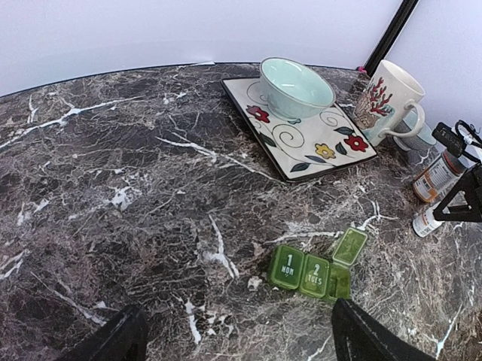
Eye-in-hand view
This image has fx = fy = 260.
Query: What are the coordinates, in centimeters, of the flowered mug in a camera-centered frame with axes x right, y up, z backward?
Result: [24.7, 12.5, -34.2]
